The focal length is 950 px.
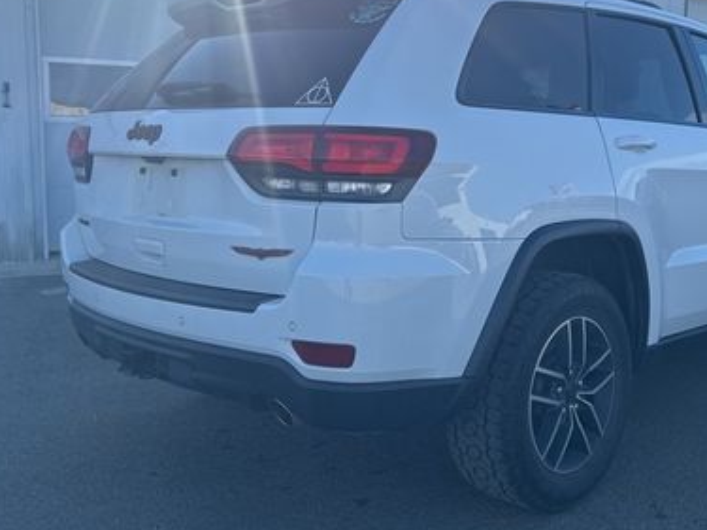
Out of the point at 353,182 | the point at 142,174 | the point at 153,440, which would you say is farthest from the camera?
the point at 153,440

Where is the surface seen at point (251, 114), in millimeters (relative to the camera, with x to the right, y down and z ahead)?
(-332, -492, 3092)

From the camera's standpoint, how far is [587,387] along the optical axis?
365 centimetres

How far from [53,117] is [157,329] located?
21.8 ft

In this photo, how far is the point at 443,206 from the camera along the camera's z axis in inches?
117

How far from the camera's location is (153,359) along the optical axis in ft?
11.2

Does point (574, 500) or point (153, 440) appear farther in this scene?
point (153, 440)

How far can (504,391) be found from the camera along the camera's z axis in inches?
128

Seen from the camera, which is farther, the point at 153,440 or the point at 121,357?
the point at 153,440

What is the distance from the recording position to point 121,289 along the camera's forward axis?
353 centimetres

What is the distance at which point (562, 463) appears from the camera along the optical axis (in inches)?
142

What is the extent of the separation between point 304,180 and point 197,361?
29.0 inches

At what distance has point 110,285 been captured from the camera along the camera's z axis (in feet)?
11.8

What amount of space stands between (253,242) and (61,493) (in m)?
1.50

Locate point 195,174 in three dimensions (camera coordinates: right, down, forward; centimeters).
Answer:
(-54, -31, 326)

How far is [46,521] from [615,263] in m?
2.41

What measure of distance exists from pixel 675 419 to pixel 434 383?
2152 millimetres

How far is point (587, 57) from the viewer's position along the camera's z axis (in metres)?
3.83

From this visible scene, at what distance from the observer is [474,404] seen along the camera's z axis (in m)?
3.31

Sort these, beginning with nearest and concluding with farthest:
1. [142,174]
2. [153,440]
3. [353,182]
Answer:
[353,182], [142,174], [153,440]

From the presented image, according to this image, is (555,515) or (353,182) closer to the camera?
(353,182)

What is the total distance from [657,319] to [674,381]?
152 centimetres

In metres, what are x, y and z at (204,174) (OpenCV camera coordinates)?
(-0.50, -0.31, 3.22)
